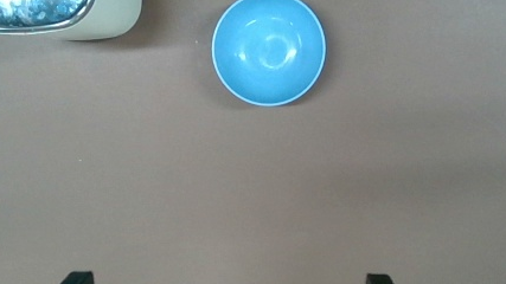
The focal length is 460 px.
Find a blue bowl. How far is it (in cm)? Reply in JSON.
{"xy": [269, 40], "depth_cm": 58.0}
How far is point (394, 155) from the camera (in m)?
0.608
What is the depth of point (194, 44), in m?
0.601
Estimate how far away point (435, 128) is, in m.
0.602
